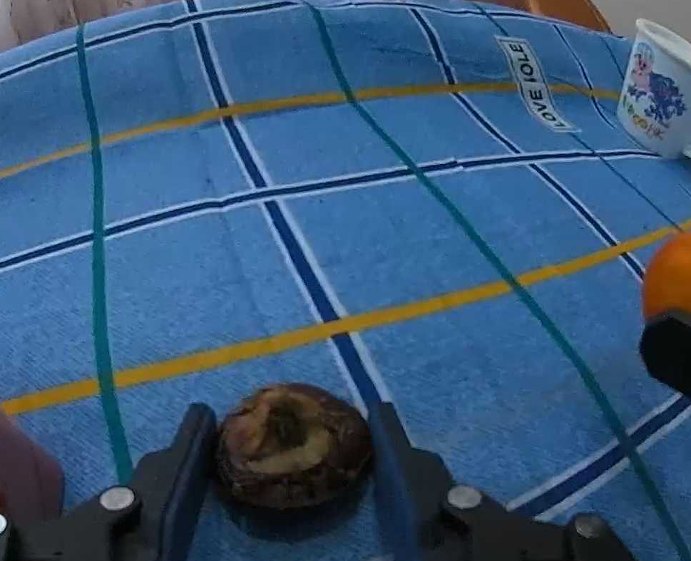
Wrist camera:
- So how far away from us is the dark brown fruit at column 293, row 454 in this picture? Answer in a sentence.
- The camera is separated from the dark brown fruit at column 293, row 454 by 95 mm.
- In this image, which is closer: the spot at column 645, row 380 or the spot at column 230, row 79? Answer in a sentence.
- Between the spot at column 230, row 79 and the spot at column 645, row 380, the nearer to the camera turns out to be the spot at column 645, row 380.
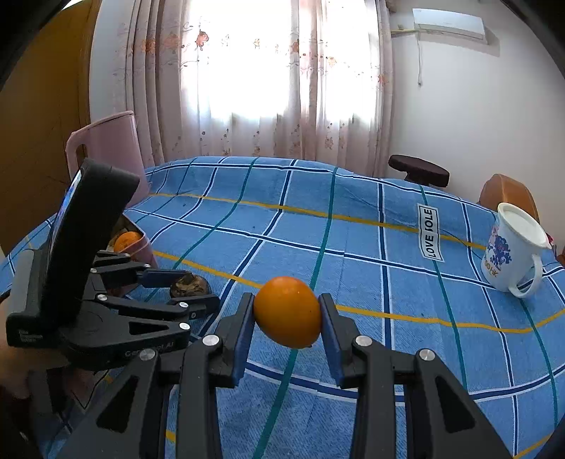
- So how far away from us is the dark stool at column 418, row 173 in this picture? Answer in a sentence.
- The camera is separated from the dark stool at column 418, row 173 by 1544 mm.
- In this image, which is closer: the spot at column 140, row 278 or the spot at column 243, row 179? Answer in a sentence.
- Between the spot at column 243, row 179 and the spot at column 140, row 278, the nearer to the camera turns out to be the spot at column 140, row 278.
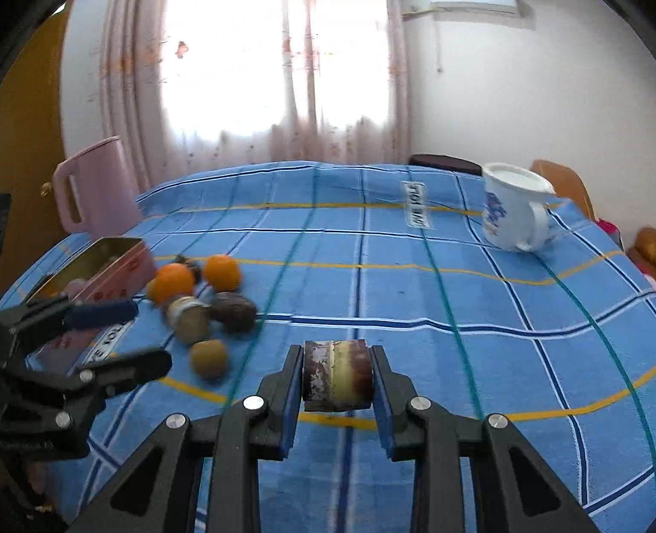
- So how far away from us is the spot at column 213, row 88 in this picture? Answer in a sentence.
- The camera is separated from the spot at column 213, row 88 by 948 mm.
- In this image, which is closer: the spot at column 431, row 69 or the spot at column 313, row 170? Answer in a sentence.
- Between the spot at column 313, row 170 and the spot at column 431, row 69, the nearer to the camera turns out to be the spot at column 313, row 170.
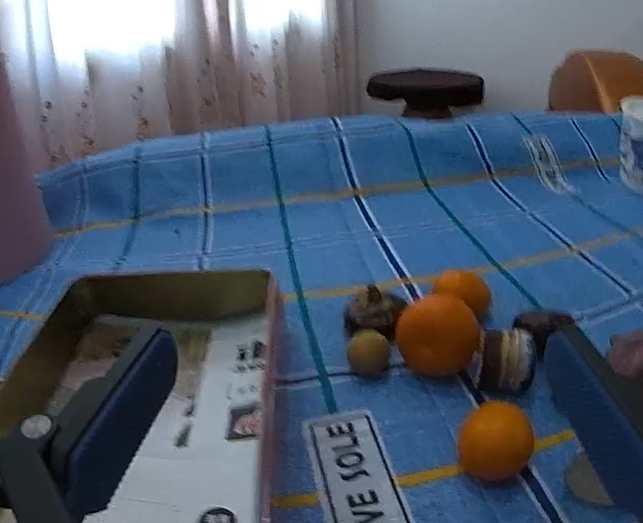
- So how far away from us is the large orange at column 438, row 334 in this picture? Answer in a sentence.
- The camera is separated from the large orange at column 438, row 334 by 230 mm.
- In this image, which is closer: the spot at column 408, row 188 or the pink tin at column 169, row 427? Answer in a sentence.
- Between the pink tin at column 169, row 427 and the spot at column 408, row 188, the nearer to the camera turns out to be the pink tin at column 169, row 427.
